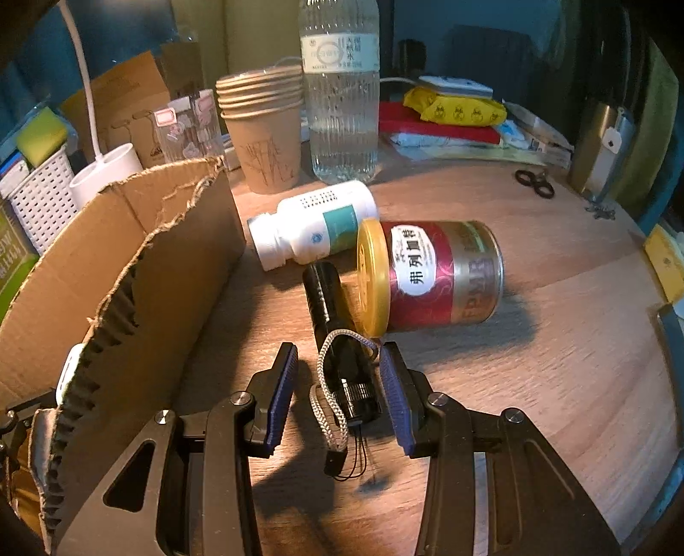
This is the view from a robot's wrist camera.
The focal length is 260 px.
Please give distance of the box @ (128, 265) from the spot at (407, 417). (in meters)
My estimate is 0.107 m.

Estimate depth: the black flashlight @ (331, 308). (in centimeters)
Roughly 12.8 cm from the viewpoint.

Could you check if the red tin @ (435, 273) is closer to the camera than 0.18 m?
yes

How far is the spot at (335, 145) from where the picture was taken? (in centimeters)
About 20.6 cm.

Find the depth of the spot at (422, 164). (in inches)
10.4 in.

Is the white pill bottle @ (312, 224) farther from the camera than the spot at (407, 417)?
yes

